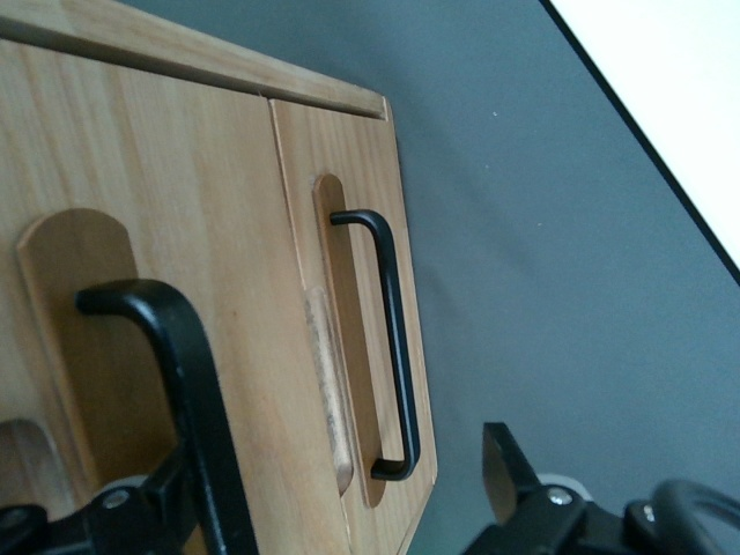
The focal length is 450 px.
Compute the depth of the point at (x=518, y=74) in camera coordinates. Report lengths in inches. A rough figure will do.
Around 12 inches.

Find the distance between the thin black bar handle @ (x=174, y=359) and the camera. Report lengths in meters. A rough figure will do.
Around 0.11 meters.

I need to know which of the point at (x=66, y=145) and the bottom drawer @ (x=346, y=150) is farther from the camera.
The bottom drawer @ (x=346, y=150).

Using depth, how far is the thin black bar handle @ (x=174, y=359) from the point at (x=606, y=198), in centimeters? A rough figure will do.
Around 31 centimeters.

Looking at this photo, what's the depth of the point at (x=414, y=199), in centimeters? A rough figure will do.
Around 37 centimeters.

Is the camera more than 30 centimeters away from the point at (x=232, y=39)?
Yes.

